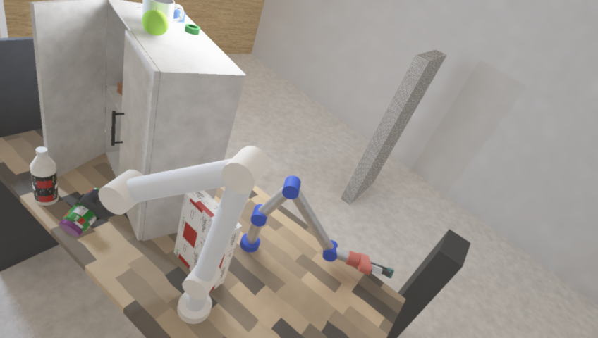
the bottle seen at (44, 178) z-depth	1.1m
distance camera to the spot at (249, 234)	1.3m
the spot at (257, 229) z-depth	1.3m
